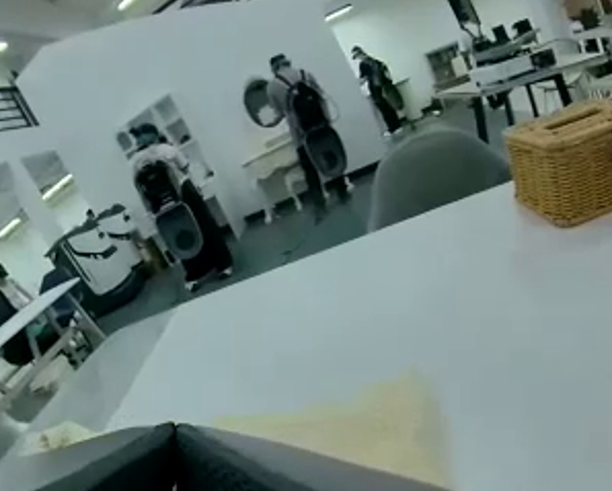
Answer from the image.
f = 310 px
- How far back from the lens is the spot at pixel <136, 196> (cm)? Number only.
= 370.8
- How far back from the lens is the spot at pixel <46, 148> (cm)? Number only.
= 332.6
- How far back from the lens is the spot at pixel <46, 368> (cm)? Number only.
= 124.7
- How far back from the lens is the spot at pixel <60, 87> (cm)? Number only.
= 313.8
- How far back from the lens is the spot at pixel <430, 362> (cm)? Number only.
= 27.8
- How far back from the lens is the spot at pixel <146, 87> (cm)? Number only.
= 326.5
